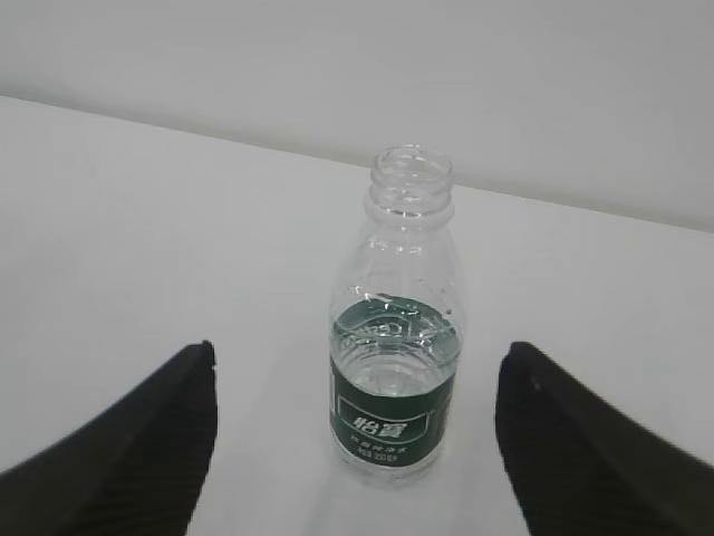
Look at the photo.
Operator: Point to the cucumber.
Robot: I can't find the cucumber in this picture.
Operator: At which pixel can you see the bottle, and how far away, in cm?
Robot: 398,347, 22.7 cm
